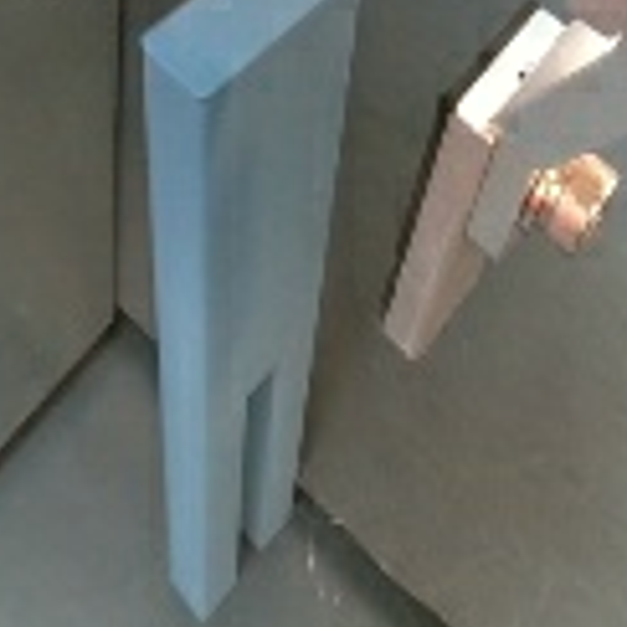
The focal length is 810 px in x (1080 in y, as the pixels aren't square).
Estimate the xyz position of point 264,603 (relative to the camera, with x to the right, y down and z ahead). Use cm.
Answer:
(-1.5, 6.5, 24.3)

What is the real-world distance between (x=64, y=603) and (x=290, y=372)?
0.304 feet

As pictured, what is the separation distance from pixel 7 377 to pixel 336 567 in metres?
0.112

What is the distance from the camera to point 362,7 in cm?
24.5

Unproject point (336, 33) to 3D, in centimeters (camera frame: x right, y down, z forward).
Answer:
(0.4, -3.7, 14.4)

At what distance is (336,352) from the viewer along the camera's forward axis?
0.811ft

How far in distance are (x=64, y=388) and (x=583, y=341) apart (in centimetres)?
16.1

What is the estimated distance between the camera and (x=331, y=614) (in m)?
0.244

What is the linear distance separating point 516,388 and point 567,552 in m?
0.034

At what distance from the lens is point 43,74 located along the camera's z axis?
0.835ft

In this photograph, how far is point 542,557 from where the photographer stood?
0.228m

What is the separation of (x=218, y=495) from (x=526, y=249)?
3.83 inches

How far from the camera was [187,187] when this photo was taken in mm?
135

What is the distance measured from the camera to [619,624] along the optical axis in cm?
22.2

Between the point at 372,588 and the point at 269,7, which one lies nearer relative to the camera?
the point at 269,7

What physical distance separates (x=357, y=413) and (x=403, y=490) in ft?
0.068

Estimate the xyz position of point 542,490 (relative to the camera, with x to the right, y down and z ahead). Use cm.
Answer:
(5.9, 3.5, 22.8)

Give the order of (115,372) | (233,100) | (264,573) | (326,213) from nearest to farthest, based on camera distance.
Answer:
(233,100)
(326,213)
(264,573)
(115,372)

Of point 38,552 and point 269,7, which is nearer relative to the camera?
point 269,7

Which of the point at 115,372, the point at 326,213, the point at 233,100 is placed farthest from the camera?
the point at 115,372

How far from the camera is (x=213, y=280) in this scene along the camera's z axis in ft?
0.489

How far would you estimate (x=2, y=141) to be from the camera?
0.245 metres

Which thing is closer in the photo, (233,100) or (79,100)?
(233,100)
